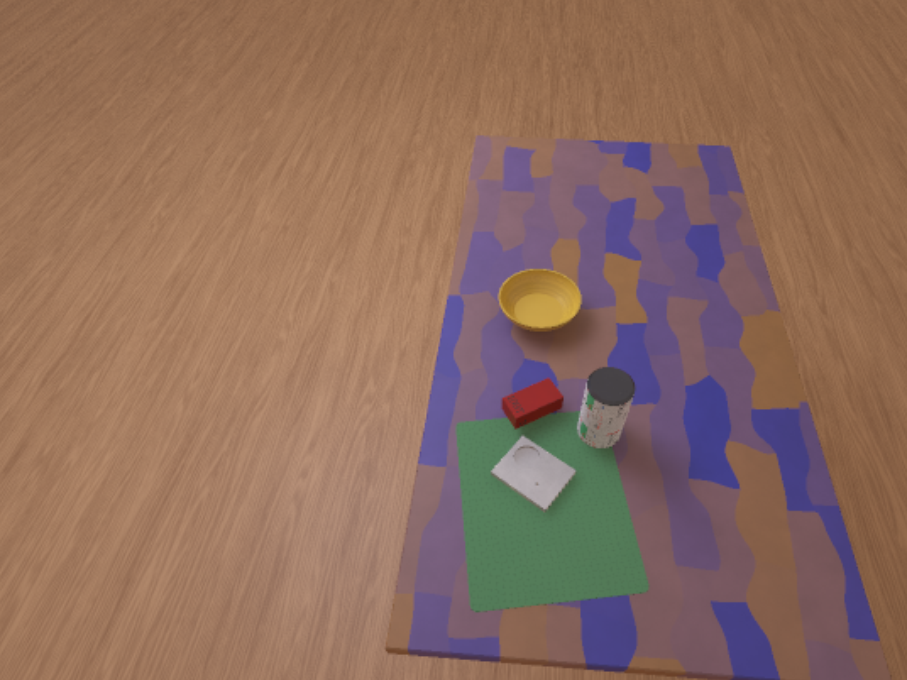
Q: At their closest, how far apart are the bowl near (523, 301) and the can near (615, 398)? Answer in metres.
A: 0.159 meters
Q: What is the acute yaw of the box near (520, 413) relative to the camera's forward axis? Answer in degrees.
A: 68 deg
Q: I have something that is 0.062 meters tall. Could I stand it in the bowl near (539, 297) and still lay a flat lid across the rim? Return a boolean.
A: False
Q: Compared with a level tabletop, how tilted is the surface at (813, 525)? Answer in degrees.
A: 0 deg
